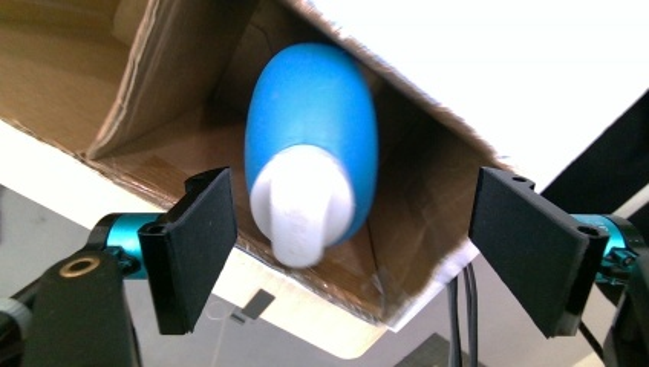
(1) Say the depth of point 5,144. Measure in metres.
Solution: 0.293 m.
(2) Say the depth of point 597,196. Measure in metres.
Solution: 0.369 m.
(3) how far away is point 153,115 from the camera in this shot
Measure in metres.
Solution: 0.176 m.
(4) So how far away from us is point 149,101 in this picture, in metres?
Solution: 0.162 m.
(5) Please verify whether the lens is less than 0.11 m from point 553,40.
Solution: No.
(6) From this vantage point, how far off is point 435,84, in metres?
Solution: 0.272 m.
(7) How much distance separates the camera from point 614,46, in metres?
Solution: 0.259 m.
